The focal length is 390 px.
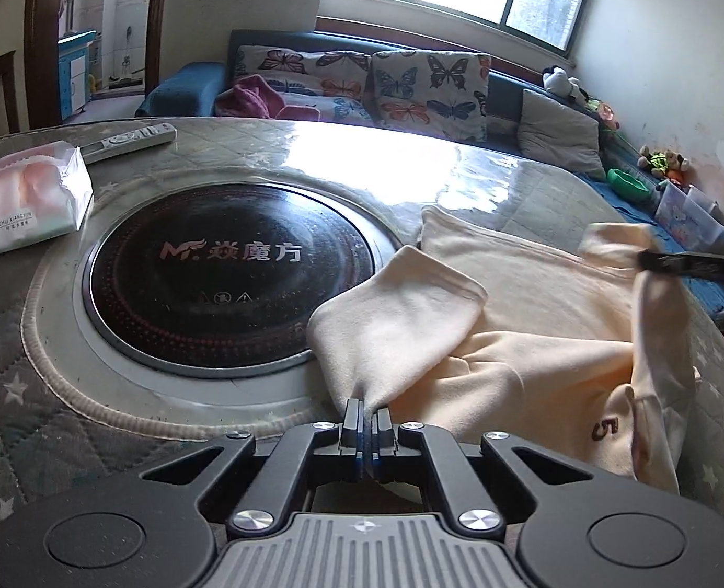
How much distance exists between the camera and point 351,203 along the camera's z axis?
386mm

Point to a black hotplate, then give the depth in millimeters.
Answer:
(229, 276), 277 millimeters

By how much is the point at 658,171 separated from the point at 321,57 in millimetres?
1976

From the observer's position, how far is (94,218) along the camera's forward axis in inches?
11.69

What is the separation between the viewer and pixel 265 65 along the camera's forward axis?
150.1cm

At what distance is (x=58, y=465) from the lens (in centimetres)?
14.3

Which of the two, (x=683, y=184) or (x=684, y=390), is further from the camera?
(x=683, y=184)

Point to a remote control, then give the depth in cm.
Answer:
[129, 140], 39.3 cm

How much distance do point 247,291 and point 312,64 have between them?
1.653 m

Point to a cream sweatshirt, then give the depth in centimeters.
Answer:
[537, 302], 28.9 centimeters

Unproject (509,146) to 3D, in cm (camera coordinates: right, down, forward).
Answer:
(81.4, -83.0, 194.4)

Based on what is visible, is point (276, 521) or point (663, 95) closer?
point (276, 521)

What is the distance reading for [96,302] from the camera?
0.230 metres

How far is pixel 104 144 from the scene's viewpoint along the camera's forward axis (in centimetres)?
38.1

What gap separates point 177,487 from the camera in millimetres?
66

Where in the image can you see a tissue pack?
(25, 198)

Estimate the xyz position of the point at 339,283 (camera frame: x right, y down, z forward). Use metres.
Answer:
(-0.017, -0.008, 0.295)

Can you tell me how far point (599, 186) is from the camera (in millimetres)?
1774

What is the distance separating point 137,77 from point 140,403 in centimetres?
420.9

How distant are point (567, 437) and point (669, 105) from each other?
2746 millimetres
